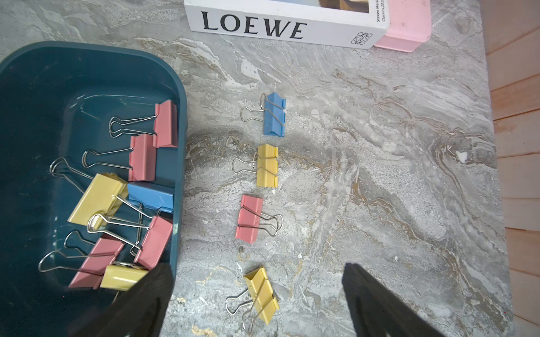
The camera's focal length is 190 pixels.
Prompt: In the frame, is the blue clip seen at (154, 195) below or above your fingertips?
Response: above

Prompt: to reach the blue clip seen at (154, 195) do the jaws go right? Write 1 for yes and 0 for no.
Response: 0

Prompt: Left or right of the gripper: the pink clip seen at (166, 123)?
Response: left

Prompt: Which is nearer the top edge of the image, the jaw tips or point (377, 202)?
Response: point (377, 202)

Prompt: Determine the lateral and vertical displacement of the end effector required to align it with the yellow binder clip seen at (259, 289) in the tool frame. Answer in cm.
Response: left: 0.1 centimetres, down: 13.4 centimetres

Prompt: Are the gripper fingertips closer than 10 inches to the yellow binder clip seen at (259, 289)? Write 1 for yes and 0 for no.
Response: 1

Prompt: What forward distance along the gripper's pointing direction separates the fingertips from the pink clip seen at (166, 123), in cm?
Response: 15.9 centimetres

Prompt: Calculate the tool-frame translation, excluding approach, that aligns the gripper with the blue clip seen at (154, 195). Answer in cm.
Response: left: 12.1 centimetres, down: 3.7 centimetres

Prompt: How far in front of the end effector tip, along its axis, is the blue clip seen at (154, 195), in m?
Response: 0.116 metres

